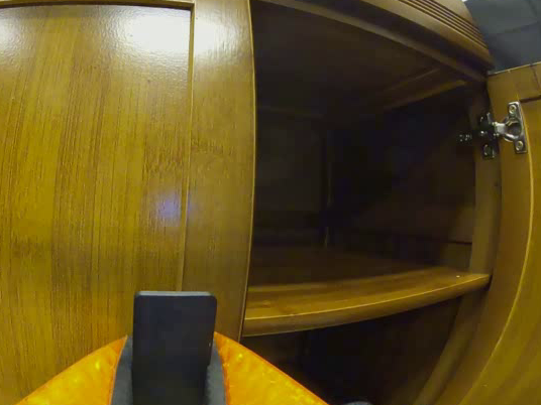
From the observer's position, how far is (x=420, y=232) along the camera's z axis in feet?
1.273

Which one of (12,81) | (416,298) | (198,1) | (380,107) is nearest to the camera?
(12,81)

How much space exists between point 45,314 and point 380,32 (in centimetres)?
30.2

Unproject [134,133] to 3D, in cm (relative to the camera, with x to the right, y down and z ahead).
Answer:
(-6.1, -3.6, 13.4)

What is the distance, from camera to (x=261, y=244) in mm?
560

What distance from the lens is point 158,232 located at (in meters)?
0.139

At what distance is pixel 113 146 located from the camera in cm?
13.0

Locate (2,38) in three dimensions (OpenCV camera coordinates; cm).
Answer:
(-12.6, -9.8, 10.1)

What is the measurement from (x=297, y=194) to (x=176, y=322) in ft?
1.630

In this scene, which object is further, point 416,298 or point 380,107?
point 380,107

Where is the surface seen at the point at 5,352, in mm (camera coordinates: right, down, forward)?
(-124, 92, 105)

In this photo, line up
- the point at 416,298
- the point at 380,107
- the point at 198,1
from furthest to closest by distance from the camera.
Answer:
the point at 380,107 → the point at 416,298 → the point at 198,1

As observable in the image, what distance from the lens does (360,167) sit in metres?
0.526

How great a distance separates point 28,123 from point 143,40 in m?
0.075

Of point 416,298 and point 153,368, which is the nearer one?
point 153,368

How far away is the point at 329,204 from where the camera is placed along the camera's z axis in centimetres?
60.6

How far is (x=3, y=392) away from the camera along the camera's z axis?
0.334 feet

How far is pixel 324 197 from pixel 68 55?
1.761 feet

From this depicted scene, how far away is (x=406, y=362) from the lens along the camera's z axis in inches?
14.15

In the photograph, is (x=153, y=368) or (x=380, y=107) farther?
(x=380, y=107)

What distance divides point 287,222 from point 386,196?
199mm

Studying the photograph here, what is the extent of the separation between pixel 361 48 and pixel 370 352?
44.6cm

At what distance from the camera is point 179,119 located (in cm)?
14.3
